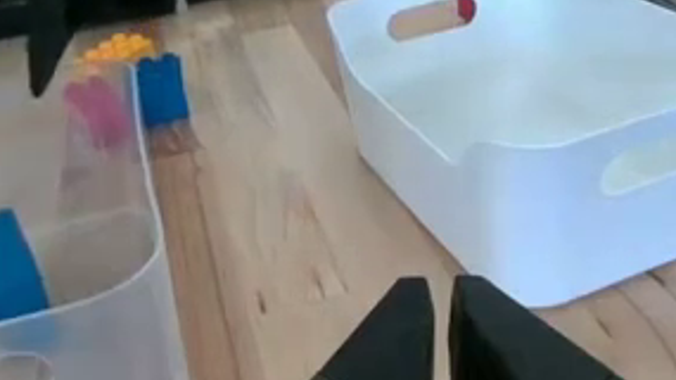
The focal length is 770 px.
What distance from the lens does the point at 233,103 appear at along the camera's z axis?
516 mm

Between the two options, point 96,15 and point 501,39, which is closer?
point 96,15

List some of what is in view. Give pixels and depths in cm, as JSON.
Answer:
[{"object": "white tray", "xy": [551, 105], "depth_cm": 45.2}]

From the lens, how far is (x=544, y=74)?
1.511 ft

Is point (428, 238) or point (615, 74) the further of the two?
point (615, 74)

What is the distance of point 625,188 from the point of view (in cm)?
29.2

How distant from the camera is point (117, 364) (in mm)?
235

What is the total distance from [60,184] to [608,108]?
0.982 ft

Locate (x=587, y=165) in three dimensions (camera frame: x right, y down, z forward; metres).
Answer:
(0.090, -0.009, 0.275)

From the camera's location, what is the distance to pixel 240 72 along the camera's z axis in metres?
0.558

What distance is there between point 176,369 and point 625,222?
0.179m

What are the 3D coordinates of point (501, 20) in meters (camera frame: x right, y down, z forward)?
(0.098, -0.101, 0.452)

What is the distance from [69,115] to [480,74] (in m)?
0.235

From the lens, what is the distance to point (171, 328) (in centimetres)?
24.7

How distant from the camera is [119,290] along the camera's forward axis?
21.9 cm

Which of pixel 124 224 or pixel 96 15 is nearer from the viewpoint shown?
pixel 96 15

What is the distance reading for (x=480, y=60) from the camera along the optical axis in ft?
1.506
